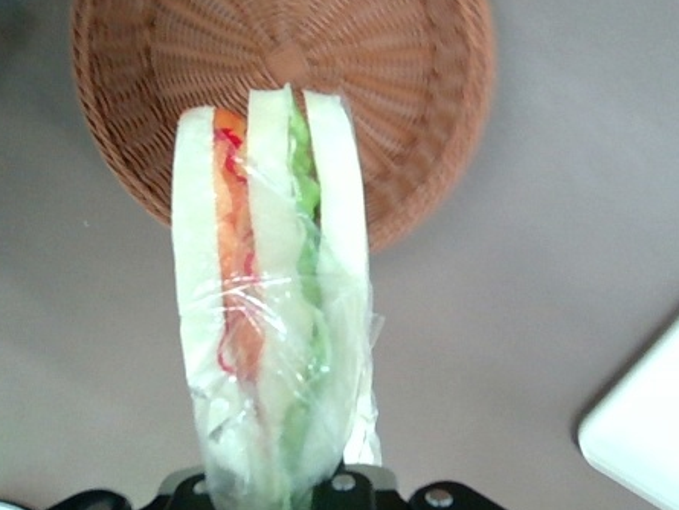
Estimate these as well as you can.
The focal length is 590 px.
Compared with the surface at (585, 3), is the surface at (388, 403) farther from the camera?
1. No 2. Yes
2
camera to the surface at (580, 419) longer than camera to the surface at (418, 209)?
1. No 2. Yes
2
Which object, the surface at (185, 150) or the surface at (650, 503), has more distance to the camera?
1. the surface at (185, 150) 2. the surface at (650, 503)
2
